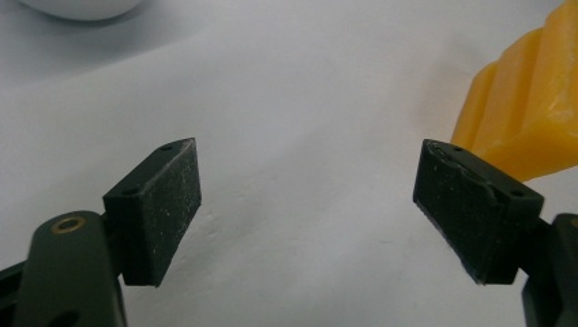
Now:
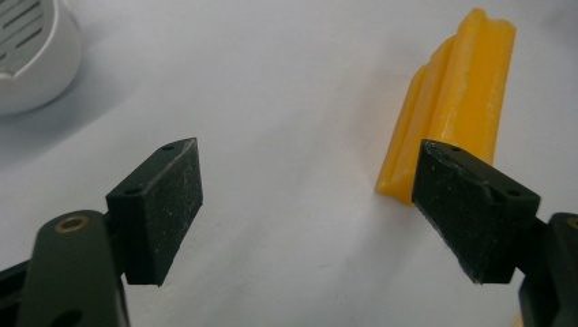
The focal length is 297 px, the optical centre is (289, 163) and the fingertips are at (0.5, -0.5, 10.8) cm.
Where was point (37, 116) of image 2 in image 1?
[91, 33]
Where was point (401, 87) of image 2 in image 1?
[464, 84]
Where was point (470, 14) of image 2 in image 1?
[564, 4]
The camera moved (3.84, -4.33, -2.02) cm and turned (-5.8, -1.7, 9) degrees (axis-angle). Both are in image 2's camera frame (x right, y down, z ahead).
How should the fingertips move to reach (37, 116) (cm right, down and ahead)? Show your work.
In image 1: (91, 33)
Lens distortion: small
Without the rotation = (91, 33) rotated by (5.8, 1.7, -9) degrees = (74, 32)
Parallax in y = 32 - 116 = -84 px
Pixels from centre = 32 - 163 = -131 px
Depth = (focal length * move down - pixels from centre * move ahead) / parallax = (297 * (-4.33) - (-131) * (-2.02)) / (-84) = (-1286.01 - 264.62) / (-84) = -1550.63 / (-84) = 18.5 cm
Right of the camera: about -15.9 cm
Down from the camera: about -3.0 cm
From the fingertips = (right, down, depth) - fingertips = (-15.9, -3.0, 18.5) - (0.5, -0.5, 10.8) = (-16.4, -2.5, 7.7) cm
Would the fingertips close on that exact spot? no
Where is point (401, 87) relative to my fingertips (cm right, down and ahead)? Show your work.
In image 1: (464, 84)
Lens distortion: small
Without the rotation = (464, 84) rotated by (5.8, 1.7, -9) degrees = (465, 20)
Parallax in y = 20 - 87 = -67 px
Pixels from centre = 20 - 163 = -143 px
Depth = (focal length * move down - pixels from centre * move ahead) / parallax = (297 * (-4.33) - (-143) * (-2.02)) / (-67) = (-1286.01 - 288.86) / (-67) = -1574.87 / (-67) = 23.5 cm
Right of the camera = (x - centre x) * depth / focal length = (401 - 289) * 23.5 / 297 = 8.9 cm
Down from the camera = (y - centre y) * depth / focal length = (87 - 163) * 23.5 / 297 = -6.0 cm
From the fingertips = (right, down, depth) - fingertips = (8.9, -6.0, 23.5) - (0.5, -0.5, 10.8) = (8.4, -5.5, 12.7) cm
Would the fingertips close on that exact spot? no
